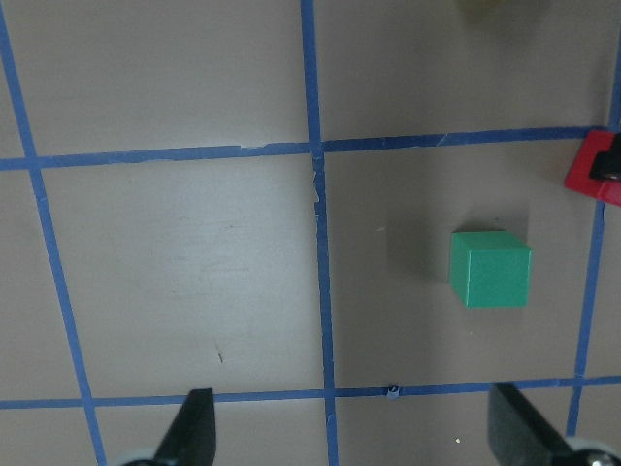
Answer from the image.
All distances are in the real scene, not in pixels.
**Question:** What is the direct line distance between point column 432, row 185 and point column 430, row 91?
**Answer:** ~76mm

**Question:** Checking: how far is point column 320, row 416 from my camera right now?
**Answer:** ~450mm

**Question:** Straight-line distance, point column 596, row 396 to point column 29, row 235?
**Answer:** ~554mm

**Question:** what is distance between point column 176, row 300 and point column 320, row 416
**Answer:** ~184mm

